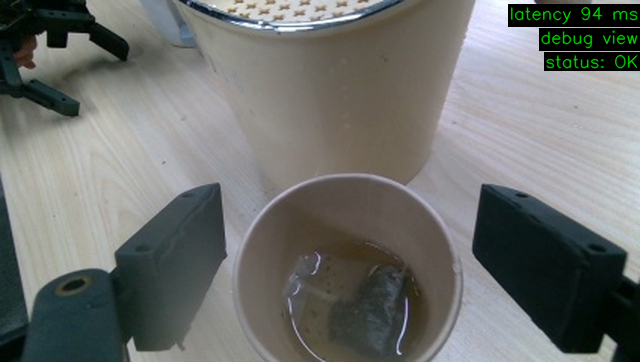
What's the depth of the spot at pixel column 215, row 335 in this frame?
About 17.9 cm.

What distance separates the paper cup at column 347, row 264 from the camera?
About 16.4 cm.

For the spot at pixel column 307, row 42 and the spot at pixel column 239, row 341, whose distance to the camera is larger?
The spot at pixel column 239, row 341.

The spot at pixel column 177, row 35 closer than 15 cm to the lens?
Nope.

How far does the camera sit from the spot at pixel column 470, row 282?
About 17.9 cm.

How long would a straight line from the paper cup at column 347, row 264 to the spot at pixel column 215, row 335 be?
About 8.5 cm.

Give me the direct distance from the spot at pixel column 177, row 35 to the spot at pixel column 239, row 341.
About 32.8 cm.

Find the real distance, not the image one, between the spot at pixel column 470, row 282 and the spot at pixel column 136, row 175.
About 25.0 cm.

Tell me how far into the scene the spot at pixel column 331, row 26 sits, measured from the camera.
About 10.7 cm.

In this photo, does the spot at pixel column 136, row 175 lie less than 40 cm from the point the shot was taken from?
Yep.

